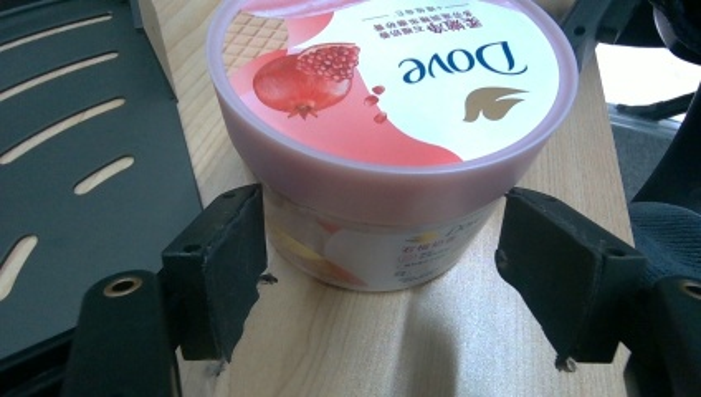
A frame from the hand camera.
> The spot at pixel (x=648, y=296) vs the spot at pixel (x=286, y=328): is the first one farther from the camera?
No
> Distance between the spot at pixel (x=98, y=172) and the spot at pixel (x=362, y=234) please
Use metres. Leave out the unit.
0.133
> what is the distance from camera to the spot at pixel (x=581, y=90) minus the distance to the spot at pixel (x=98, y=172)
Use metres. Leave out the unit.
0.048
> The spot at pixel (x=382, y=240) nearer to the lens than the spot at pixel (x=98, y=138)?
Yes
> how far between the spot at pixel (x=581, y=90) and the spot at pixel (x=648, y=296)
Use metres. Leave out the unit.
0.175
